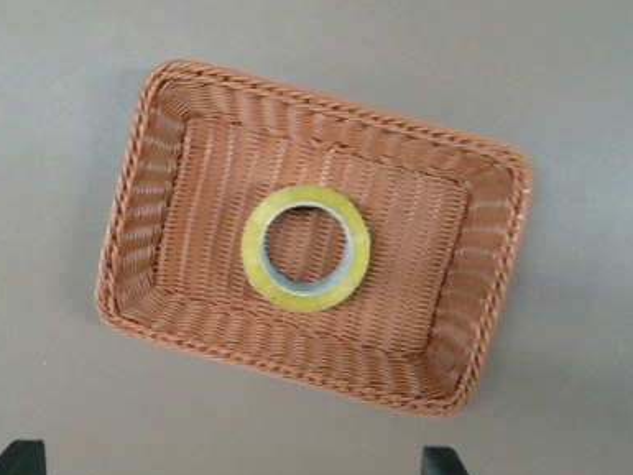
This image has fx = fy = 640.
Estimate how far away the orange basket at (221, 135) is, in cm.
55.2
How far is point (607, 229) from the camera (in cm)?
59.9
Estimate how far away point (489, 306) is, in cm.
54.7
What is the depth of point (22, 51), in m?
0.61
